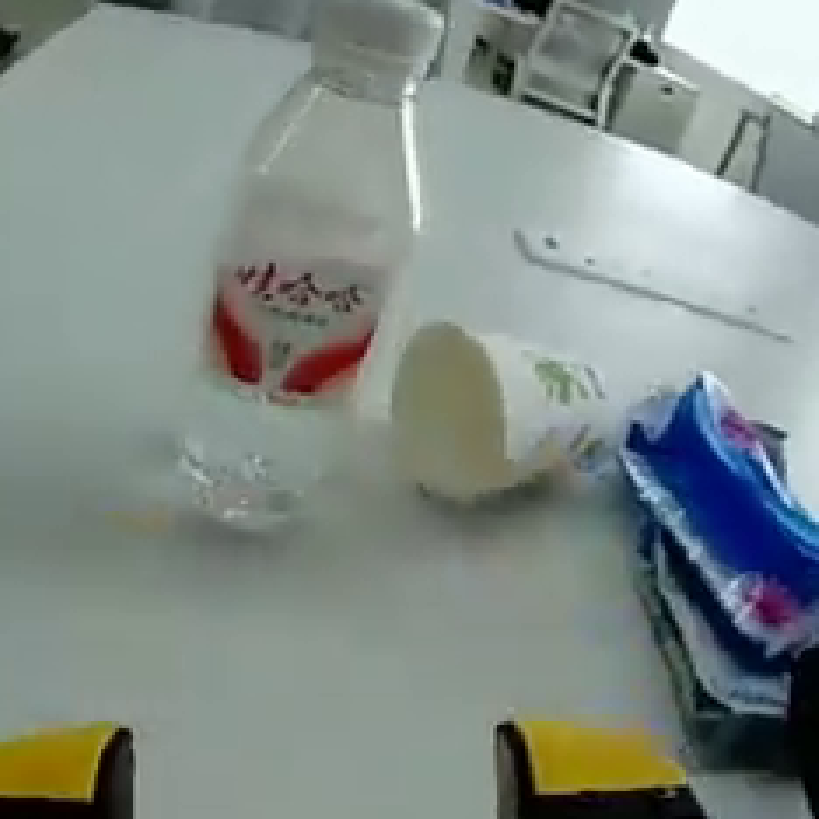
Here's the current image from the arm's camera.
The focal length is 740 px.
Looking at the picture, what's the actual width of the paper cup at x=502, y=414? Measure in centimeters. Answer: 6.1
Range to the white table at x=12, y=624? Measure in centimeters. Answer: 19.9
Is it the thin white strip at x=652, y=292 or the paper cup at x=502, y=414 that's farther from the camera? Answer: thin white strip
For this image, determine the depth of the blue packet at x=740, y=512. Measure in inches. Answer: 11.2
